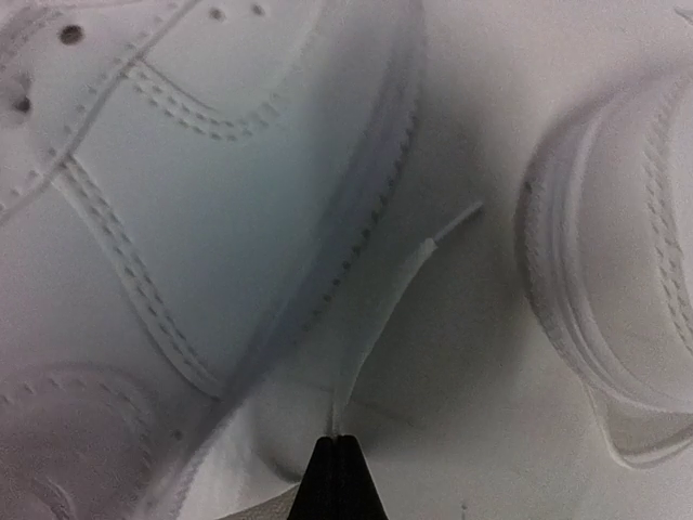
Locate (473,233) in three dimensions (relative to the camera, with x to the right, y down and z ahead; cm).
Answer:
(3.6, -0.7, 9.6)

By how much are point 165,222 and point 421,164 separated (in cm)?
7.2

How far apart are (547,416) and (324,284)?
0.07m

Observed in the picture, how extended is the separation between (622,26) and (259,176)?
0.14 meters

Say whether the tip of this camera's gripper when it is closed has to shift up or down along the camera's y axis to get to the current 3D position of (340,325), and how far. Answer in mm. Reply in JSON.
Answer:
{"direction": "up", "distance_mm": 34}

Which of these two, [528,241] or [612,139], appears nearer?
[612,139]

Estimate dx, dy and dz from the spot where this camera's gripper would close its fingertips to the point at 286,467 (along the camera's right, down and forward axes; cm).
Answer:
(-1.8, 1.0, 0.4)

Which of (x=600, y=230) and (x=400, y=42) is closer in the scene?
(x=600, y=230)

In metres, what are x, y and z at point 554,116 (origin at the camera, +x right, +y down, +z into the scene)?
(0.065, -0.043, 0.093)

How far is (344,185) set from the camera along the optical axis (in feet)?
0.33

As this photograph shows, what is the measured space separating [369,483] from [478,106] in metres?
0.10

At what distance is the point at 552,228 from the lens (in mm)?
83

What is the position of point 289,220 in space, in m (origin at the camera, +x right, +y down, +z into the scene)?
(-0.013, -0.011, 0.099)

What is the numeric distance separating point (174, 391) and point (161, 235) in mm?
46

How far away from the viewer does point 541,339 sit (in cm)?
9.1

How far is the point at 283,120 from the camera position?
3.89 inches

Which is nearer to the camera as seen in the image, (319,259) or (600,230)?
(600,230)

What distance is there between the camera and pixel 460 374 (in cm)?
9.4

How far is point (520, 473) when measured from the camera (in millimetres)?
89

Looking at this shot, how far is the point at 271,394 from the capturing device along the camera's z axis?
10.1cm

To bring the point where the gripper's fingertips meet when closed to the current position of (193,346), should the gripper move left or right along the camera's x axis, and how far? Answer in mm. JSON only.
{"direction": "left", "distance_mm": 43}

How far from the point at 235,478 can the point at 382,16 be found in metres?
0.15

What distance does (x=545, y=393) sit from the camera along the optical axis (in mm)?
90

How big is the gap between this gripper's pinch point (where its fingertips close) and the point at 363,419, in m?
0.009

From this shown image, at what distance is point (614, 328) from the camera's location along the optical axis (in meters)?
0.06
